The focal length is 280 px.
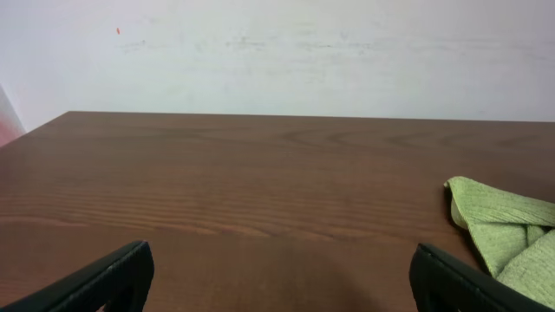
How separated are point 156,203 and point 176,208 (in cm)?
3.2

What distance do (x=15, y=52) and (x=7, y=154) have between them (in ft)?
0.968

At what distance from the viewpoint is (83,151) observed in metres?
0.500

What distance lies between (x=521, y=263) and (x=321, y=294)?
21.1 centimetres

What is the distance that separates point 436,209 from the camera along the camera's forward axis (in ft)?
1.183

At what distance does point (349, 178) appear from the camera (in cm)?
41.9

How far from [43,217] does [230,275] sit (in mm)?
264

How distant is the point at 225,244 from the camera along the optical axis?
315 millimetres

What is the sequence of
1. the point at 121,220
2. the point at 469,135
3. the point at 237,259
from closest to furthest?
the point at 237,259 < the point at 121,220 < the point at 469,135

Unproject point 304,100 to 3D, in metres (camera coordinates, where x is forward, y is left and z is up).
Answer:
(0.630, -0.057, 0.126)

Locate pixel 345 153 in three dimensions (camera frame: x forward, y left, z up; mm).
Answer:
(482, -113, 5)

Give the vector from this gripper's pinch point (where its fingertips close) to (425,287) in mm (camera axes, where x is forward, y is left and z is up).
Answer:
(-9, -46, -7)

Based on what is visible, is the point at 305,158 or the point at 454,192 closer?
the point at 454,192

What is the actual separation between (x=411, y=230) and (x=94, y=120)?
653 mm

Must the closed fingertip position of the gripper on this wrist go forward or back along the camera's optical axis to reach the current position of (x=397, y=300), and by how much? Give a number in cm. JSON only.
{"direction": "forward", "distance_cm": 16.1}

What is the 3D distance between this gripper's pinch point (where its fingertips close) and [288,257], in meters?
0.217

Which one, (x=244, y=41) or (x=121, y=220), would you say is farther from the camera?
(x=244, y=41)

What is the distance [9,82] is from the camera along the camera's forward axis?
664mm

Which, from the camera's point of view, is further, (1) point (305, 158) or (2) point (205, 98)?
(2) point (205, 98)

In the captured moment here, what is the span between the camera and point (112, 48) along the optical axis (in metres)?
0.611

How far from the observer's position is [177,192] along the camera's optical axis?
394mm

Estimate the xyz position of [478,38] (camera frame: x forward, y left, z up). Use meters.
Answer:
(0.539, -0.385, 0.228)

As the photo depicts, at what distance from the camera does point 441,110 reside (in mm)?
614

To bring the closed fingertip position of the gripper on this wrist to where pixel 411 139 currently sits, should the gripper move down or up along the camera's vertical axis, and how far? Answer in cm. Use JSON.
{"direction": "up", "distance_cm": 6.6}

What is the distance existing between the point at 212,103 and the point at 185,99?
66 millimetres

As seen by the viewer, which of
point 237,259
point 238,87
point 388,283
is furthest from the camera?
point 238,87

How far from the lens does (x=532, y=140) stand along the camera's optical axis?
1.686 feet
